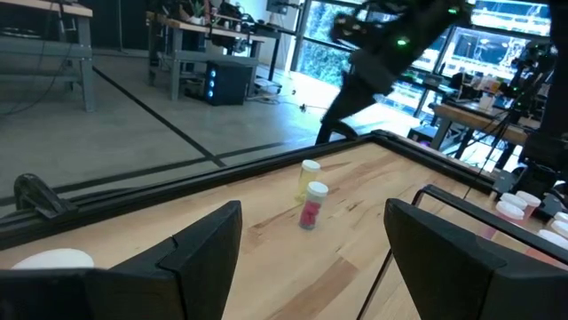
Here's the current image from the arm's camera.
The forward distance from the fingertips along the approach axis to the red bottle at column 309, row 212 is 24.1 cm.
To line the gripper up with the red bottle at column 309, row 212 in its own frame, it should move 1.9 cm to the right and 13.7 cm down.
